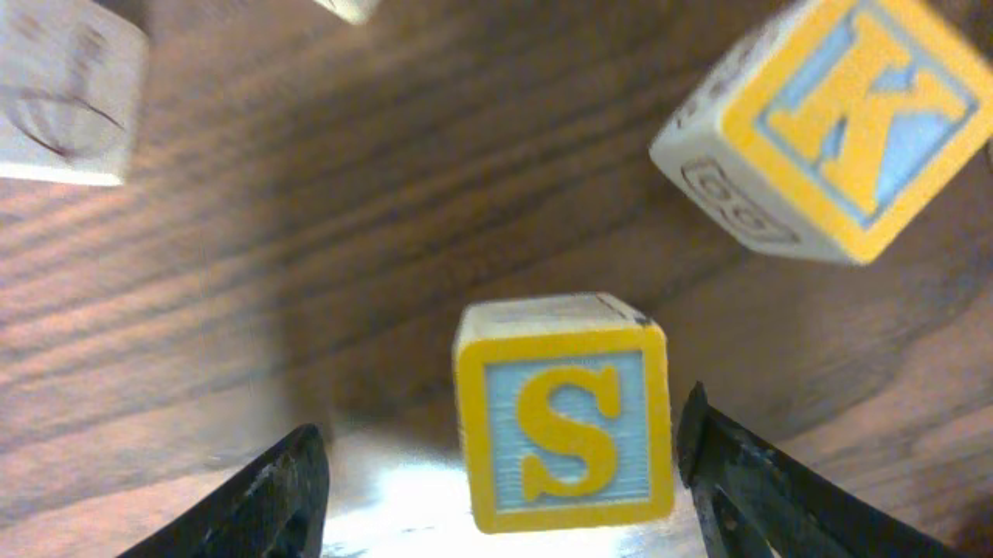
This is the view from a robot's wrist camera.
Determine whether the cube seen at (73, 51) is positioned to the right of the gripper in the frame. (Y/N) N
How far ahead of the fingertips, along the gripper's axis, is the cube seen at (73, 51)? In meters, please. 0.014 m along the approach axis.
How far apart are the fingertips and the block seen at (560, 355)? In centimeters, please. roughly 3.6 cm
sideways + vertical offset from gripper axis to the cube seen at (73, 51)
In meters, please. The gripper should go 0.066 m left and 0.071 m up.
